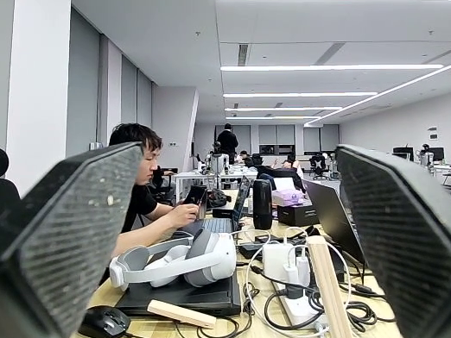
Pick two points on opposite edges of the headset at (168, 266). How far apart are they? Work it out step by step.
True size ~ 29.0 cm
Edge pixels: (112, 282), (235, 248)
Size in the image = sqrt((235 - 112)**2 + (282 - 248)**2) = 128 px
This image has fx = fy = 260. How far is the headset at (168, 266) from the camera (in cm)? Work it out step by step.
Distance from the camera = focal length * true size / size in the image = 260 * 29.0 / 128 = 58.9 cm
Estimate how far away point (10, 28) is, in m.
1.26
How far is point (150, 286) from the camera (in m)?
0.61
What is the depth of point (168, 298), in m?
0.56
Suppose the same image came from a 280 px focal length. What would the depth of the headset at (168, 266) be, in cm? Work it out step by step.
Distance from the camera = focal length * true size / size in the image = 280 * 29.0 / 128 = 63.4 cm
